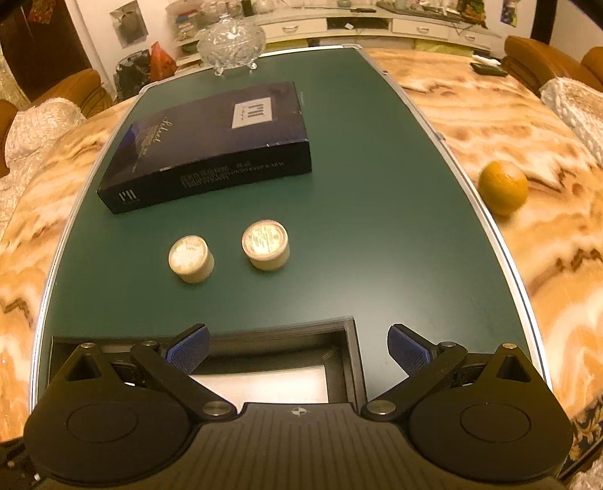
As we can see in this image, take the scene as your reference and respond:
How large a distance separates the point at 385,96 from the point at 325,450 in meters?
0.498

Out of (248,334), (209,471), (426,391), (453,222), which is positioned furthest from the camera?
(453,222)

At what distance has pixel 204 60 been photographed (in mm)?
483

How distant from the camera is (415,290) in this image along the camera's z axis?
0.236m

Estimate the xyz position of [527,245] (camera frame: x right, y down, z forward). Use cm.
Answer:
(27.5, -1.7, 25.6)

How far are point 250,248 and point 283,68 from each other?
47.4cm

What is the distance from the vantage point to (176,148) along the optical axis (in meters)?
0.301

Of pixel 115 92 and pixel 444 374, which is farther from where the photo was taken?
pixel 115 92

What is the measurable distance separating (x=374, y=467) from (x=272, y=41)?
1.998 m

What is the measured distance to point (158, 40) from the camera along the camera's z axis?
1.364m

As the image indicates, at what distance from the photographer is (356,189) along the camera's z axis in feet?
0.985

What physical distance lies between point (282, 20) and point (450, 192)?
1.784 metres

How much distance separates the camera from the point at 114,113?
0.560 m

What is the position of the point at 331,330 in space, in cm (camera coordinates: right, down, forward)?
(2.0, 4.4, 16.9)

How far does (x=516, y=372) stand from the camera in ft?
0.212

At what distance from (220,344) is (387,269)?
158 mm

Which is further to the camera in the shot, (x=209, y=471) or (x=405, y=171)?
(x=405, y=171)

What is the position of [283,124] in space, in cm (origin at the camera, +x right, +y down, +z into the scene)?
(-1.8, -15.6, 29.8)

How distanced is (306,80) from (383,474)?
0.562m

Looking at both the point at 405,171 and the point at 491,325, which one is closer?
the point at 491,325

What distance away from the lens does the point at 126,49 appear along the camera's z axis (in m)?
1.355

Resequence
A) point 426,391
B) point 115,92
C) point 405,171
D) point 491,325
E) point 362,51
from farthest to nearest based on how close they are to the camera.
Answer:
point 115,92, point 362,51, point 405,171, point 491,325, point 426,391

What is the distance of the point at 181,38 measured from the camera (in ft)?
4.252
